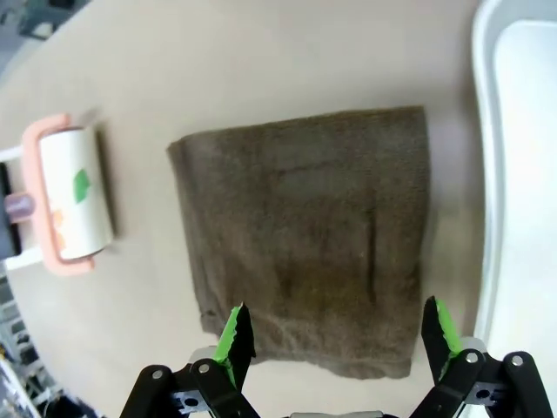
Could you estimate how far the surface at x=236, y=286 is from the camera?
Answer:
21.1 cm
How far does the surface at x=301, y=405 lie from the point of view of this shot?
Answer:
22.6 cm
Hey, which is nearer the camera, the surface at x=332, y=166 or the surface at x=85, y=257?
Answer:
the surface at x=332, y=166
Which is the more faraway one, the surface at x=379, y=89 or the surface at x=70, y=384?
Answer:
the surface at x=70, y=384
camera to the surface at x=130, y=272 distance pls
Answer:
27.2 cm
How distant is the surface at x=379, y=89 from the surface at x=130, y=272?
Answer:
25.3 cm
